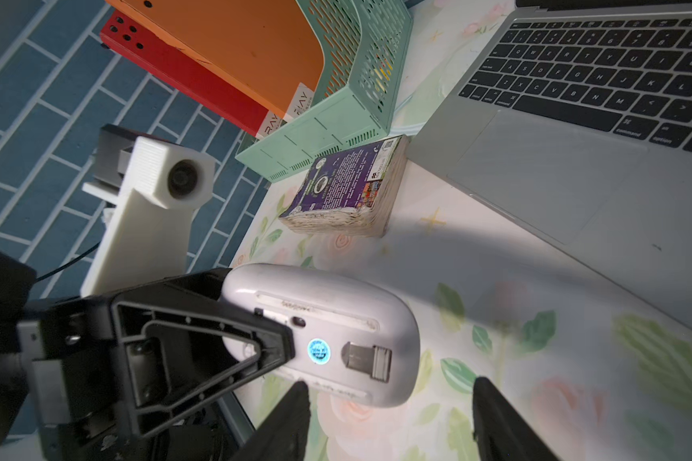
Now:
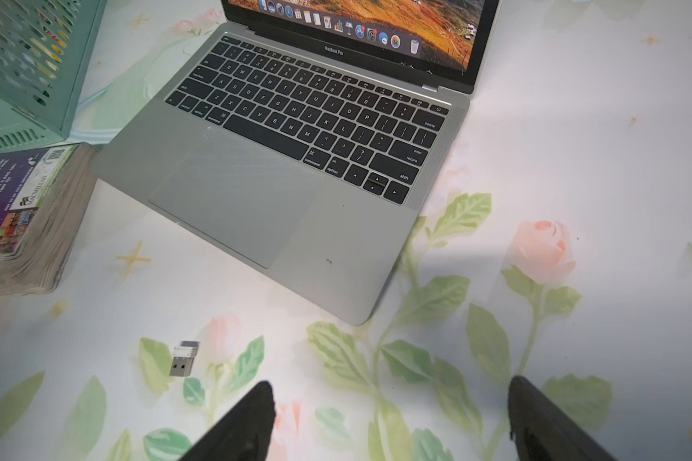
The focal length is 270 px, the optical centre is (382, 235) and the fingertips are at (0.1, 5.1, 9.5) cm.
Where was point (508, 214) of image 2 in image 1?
out of view
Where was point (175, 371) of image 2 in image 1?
[466, 318]
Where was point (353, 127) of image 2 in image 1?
out of view
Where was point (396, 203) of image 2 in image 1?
out of view
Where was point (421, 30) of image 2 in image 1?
out of view
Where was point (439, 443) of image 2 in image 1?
out of view
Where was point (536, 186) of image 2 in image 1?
out of view
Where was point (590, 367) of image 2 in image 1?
out of view
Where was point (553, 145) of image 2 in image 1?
out of view
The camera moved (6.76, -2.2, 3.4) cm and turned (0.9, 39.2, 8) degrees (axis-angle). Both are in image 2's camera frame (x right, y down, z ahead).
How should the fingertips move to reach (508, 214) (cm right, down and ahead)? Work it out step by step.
Match in image 1: out of view, so can't triangulate
Depth by eye ≈ 21.6 cm
Right of the camera = (x − centre x) × depth ÷ focal length = (508 − 382) × 21.6 ÷ 270 = 10.1 cm
Down from the camera = (y − centre y) × depth ÷ focal length = (214 − 235) × 21.6 ÷ 270 = -1.7 cm
From the fingertips = (right, down, depth) − fingertips = (10.1, -1.7, 21.6) − (0.1, 5.1, 9.5) = (10.0, -6.8, 12.1) cm
Between the fingers? no
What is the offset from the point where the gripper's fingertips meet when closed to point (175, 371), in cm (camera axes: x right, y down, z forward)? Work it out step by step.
Match in image 1: (466, 318)
Lens distortion: small
Corrected for the turn = (466, 318) rotated by (-0.9, -39.2, -8) degrees = (286, 325)
Disparity in x = 286 − 175 = 111 px
Pixels from centre = 286 − 382 = -96 px
Depth = (focal length × move right − pixels from centre × move ahead) ÷ disparity = (270 × 6.76 − (-96) × 3.4) ÷ 111 = (1825.2 − (-326.4)) ÷ 111 = 2151.6 ÷ 111 = 19.4 cm
Right of the camera ≈ -14.9 cm
Down from the camera ≈ 9.2 cm
From the fingertips = (right, down, depth) − fingertips = (-14.9, 9.2, 19.4) − (0.1, 5.1, 9.5) = (-15.0, 4.1, 9.9) cm
Between the fingers? no
